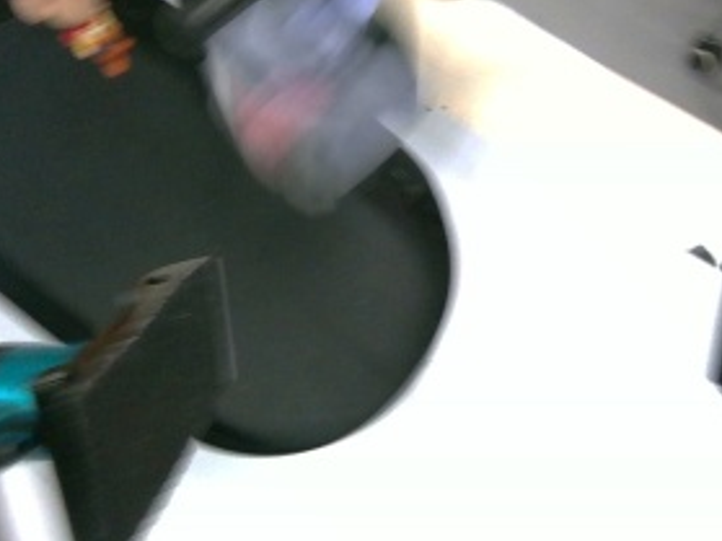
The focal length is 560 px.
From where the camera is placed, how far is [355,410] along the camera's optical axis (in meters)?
0.243

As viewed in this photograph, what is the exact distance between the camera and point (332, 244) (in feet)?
0.872

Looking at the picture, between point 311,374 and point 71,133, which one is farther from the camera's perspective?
point 71,133

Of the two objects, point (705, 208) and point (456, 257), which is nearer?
point (456, 257)

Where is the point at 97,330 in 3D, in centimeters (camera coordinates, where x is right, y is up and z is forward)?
(-11.7, -2.7, 26.3)

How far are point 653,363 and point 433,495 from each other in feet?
0.372

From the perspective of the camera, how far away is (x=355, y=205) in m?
0.270

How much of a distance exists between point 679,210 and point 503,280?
4.33 inches

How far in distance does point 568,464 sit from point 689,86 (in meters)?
1.014

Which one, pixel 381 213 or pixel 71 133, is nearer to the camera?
pixel 381 213

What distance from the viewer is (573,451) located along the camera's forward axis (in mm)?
234

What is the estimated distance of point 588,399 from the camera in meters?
0.239

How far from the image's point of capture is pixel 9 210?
0.282 m

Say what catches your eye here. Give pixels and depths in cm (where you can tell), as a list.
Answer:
- keychain [306,99]
- tray [16,195]: 28.4 cm

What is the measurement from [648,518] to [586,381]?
6.0 centimetres

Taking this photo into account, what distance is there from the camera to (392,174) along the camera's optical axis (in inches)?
10.23

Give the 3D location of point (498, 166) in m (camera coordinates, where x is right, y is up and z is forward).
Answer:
(0.069, 0.051, 0.274)

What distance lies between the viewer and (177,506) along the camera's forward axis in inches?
9.41
